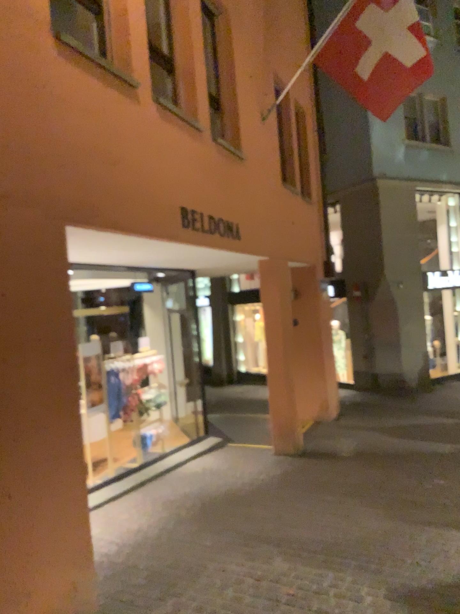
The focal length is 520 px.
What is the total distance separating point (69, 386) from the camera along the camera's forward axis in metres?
2.65

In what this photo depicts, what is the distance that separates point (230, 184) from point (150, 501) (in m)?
3.04

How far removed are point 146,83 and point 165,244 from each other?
1.15 meters

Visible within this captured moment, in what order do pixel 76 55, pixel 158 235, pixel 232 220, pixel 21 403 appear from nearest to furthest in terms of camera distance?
pixel 21 403
pixel 76 55
pixel 158 235
pixel 232 220

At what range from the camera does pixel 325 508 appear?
4578 millimetres

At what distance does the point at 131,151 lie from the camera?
11.1 feet

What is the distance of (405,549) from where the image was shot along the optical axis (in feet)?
12.2

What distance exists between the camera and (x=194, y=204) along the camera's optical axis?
419 centimetres

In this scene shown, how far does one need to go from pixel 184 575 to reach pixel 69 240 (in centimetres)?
226

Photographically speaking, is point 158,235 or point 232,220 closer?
point 158,235

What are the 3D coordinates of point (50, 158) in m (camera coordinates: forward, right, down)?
(2.65, -0.91, -0.73)

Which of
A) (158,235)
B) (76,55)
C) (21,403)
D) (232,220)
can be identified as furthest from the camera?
(232,220)

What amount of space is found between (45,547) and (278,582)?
1.58 meters

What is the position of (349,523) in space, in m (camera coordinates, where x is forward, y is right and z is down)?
(4.24, 0.99, 1.82)

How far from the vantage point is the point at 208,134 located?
4664 mm

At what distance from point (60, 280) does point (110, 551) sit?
2.20m

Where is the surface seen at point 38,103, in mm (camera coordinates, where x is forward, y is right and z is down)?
(2598, -956, -988)

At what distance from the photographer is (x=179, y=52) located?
453cm

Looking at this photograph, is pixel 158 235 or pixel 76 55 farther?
pixel 158 235

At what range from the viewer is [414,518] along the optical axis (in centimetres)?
431

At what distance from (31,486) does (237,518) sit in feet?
8.03

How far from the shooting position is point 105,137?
3.13 metres
